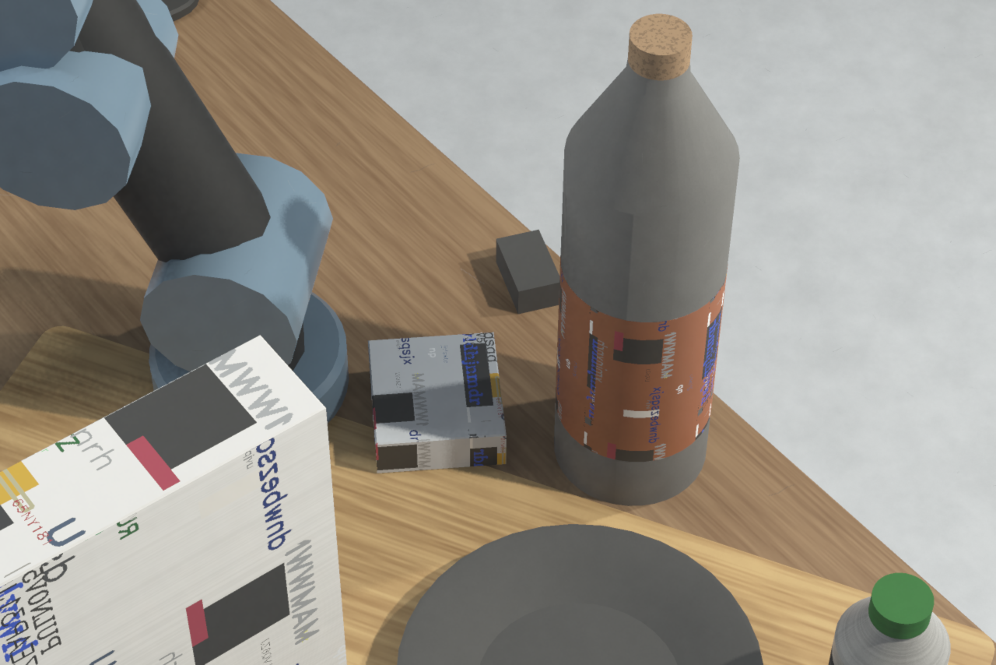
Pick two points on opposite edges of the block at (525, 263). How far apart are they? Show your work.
Real span ≈ 5.0 cm
Endpoints: (513, 235), (544, 308)
Span in pixels = sqrt((544 - 513)^2 + (308 - 235)^2) = 79 px
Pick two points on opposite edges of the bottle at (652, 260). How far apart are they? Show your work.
Real span ≈ 8.6 cm
Endpoints: (561, 250), (727, 269)
Span in pixels = sqrt((727 - 561)^2 + (269 - 250)^2) = 167 px
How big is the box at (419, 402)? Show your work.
Real span ≈ 7.4 cm
Endpoints: (372, 406), (501, 397)
Span in pixels = sqrt((501 - 372)^2 + (406 - 397)^2) = 129 px
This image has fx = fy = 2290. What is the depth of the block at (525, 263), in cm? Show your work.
Distance = focal length * real span / span in pixels = 2290 * 5.0 / 79 = 144.9 cm
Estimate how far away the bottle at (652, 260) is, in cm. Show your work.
Distance = focal length * real span / span in pixels = 2290 * 8.6 / 167 = 117.9 cm
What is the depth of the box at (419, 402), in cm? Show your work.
Distance = focal length * real span / span in pixels = 2290 * 7.4 / 129 = 131.4 cm
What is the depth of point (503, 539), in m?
1.250
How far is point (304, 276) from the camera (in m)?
1.254
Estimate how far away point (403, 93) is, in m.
2.693
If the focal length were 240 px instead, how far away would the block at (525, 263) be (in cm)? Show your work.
Distance = focal length * real span / span in pixels = 240 * 5.0 / 79 = 15.2 cm
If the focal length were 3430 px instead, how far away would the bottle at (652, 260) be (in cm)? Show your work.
Distance = focal length * real span / span in pixels = 3430 * 8.6 / 167 = 176.6 cm
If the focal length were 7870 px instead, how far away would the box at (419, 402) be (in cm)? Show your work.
Distance = focal length * real span / span in pixels = 7870 * 7.4 / 129 = 451.5 cm
